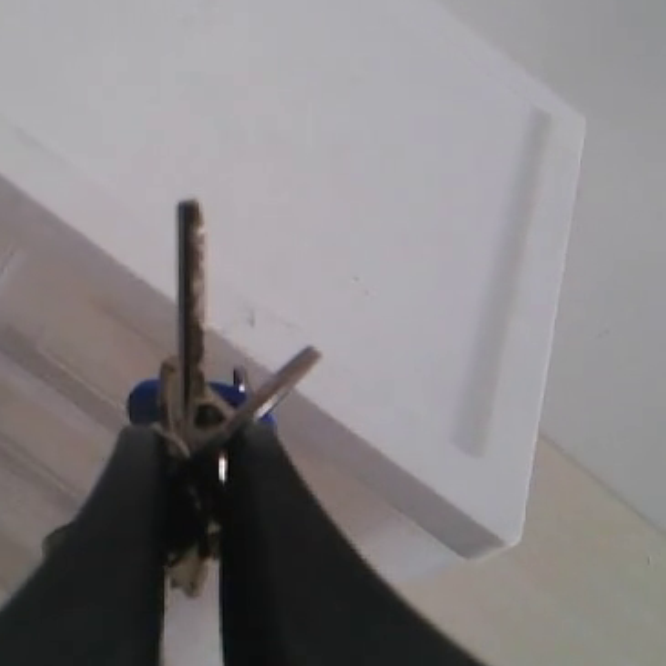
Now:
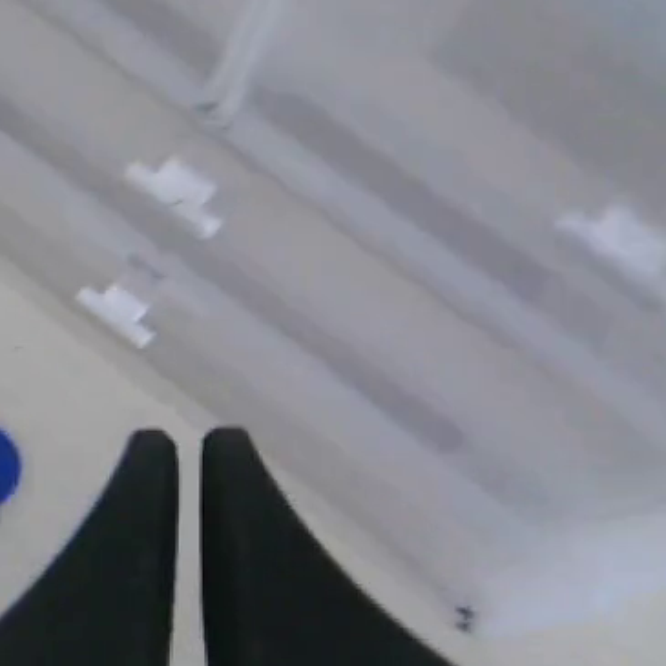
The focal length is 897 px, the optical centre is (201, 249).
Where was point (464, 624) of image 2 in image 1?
out of view
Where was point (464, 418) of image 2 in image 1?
hidden
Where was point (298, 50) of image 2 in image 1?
[13, 315]
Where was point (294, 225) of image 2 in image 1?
[12, 409]
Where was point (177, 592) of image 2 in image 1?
on the gripper
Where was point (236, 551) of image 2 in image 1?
on the gripper
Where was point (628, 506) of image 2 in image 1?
hidden
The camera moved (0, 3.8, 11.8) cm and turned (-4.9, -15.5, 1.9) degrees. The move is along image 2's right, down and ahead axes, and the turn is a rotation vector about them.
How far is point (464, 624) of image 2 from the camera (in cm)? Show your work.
In image 1: out of view, so can't triangulate
Depth by eye: about 33.0 cm
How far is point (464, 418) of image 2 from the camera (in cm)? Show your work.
In image 1: hidden, so can't triangulate
Depth by eye: about 24.8 cm
